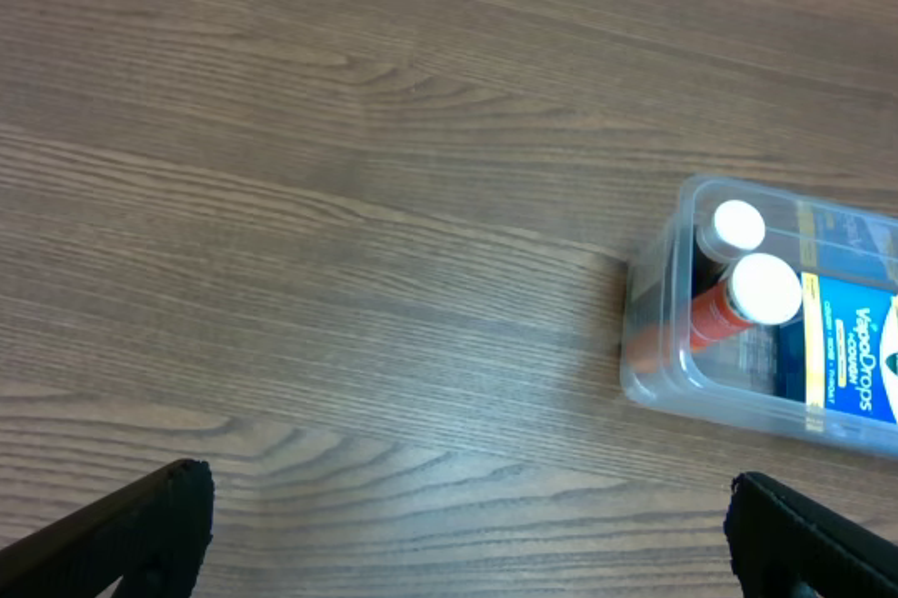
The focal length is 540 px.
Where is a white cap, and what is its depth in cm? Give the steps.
Location: (730, 234)
Opposite edges: (710, 259), (754, 207)
Span in pixels = sqrt((754 - 710)^2 + (259 - 207)^2) = 68 px
Physical span: about 3.6 cm
Depth = focal length * physical span / span in pixels = 540 * 3.6 / 68 = 28.6 cm
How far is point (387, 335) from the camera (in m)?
0.356
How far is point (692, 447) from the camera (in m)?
0.367
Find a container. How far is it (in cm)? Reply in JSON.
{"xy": [850, 244], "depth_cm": 34.5}
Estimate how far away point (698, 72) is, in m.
0.477
